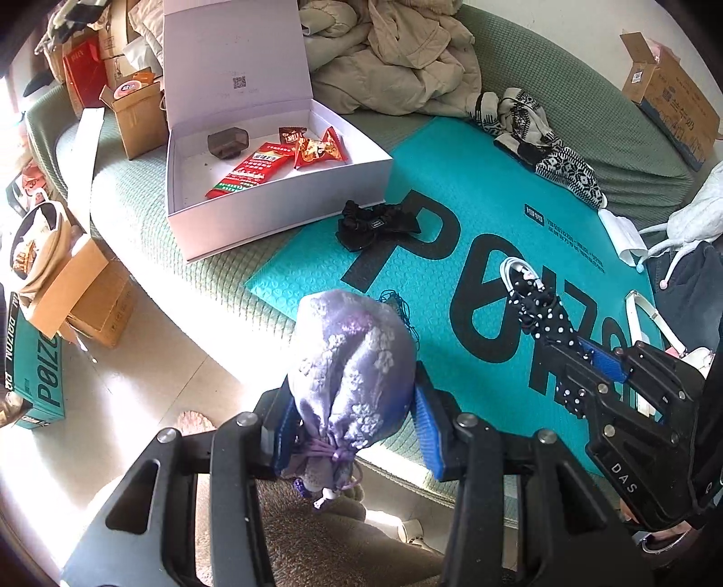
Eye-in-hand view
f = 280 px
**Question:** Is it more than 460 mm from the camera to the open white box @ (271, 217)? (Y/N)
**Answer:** N

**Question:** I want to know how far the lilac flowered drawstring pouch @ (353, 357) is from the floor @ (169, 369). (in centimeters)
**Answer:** 68.0 cm

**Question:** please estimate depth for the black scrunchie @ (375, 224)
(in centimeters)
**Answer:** 27.2 cm

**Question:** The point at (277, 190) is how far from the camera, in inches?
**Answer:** 9.0 in

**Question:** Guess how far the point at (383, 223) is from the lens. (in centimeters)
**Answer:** 27.3 cm

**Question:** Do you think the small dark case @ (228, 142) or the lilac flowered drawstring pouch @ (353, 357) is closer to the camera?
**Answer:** the lilac flowered drawstring pouch

